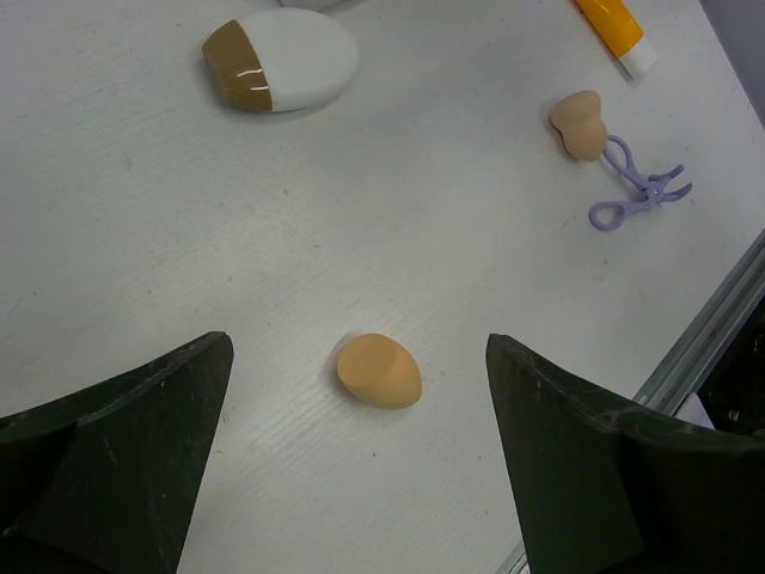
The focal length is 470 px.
Which side of the tan egg-shaped sponge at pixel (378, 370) needs a block so the tube can't slide sideways into it, left or right, from the camera's view? Answer: Right.
Which of the tube or the tan egg-shaped sponge has the larger y coordinate if y increases upward in the image? Answer: The tube.
If this photo were flipped vertically, which side would the tube be on, left or right? Answer: Right.
Were the two exactly the same model, which would appear bigger in this gripper's view, the tube or the tan egg-shaped sponge? Answer: The tan egg-shaped sponge.
